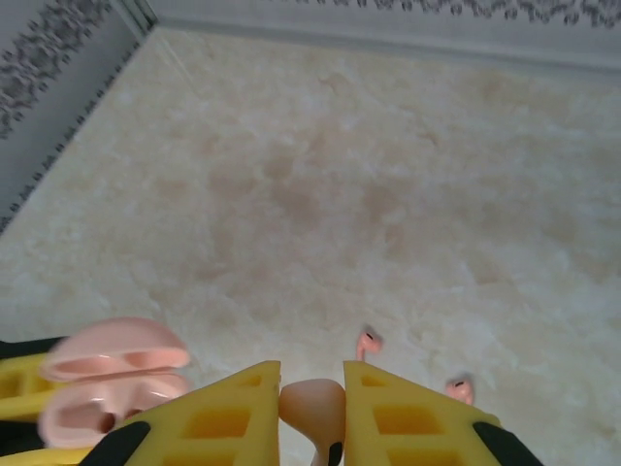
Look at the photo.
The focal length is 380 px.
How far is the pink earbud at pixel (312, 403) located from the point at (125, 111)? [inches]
About 24.1 inches.
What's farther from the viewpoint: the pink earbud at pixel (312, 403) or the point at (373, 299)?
The more distant is the point at (373, 299).
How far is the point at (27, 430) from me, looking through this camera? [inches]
Depth: 5.8 inches.
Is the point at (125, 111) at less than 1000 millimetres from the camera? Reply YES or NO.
YES.
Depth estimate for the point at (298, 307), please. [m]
Roughly 0.387 metres from the viewpoint.
